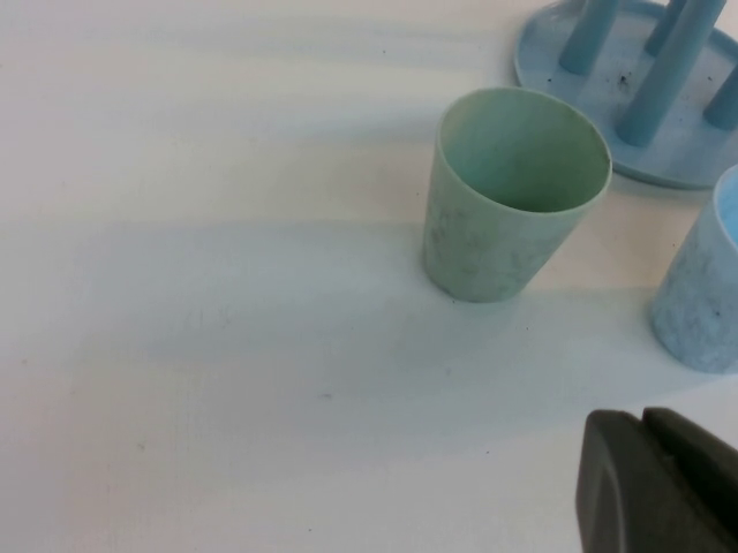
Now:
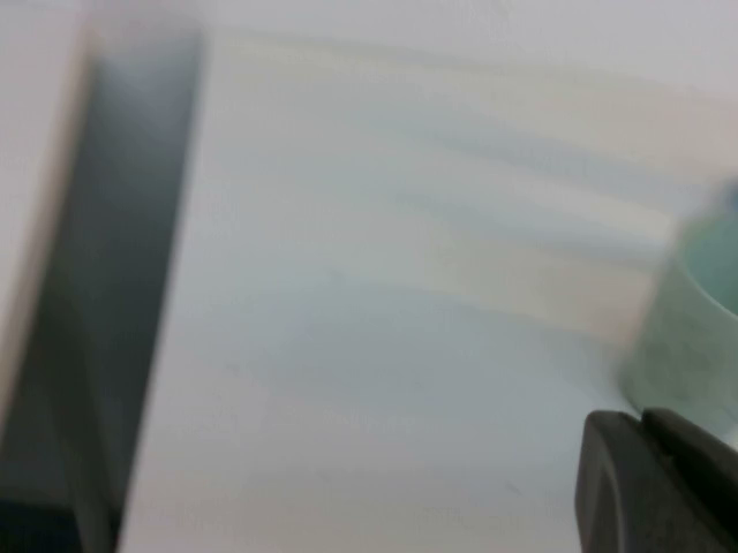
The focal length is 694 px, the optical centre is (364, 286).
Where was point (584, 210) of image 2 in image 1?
[381, 82]
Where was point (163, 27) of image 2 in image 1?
out of view
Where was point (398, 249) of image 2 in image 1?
[195, 175]
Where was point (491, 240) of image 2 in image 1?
[291, 140]
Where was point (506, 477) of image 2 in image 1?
[335, 389]
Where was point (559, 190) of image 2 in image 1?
[354, 64]
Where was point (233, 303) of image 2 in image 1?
[25, 284]
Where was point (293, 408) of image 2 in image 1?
[113, 382]
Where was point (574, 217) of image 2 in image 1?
[373, 92]
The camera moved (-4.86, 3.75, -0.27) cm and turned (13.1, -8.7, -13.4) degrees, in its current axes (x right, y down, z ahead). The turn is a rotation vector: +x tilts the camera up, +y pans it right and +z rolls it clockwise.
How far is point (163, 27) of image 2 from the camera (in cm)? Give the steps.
Match in image 1: out of view, so can't triangulate
Depth by eye ~ 53.9 cm
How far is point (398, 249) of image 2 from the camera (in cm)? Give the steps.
Match in image 1: (195, 175)
Lens distortion: small
With the camera's turn undone = (195, 175) rotated by (-13.1, 8.7, 13.4) degrees = (315, 312)
Shift in x = 315 - 398 = -83 px
Pixels from centre = 315 - 364 = -49 px
Depth = (focal length * move right - pixels from centre * move ahead) / shift = (694 * (-4.86) - (-49) * (-0.27)) / (-83) = (-3372.84 - 13.23) / (-83) = -3386.07 / (-83) = 40.8 cm
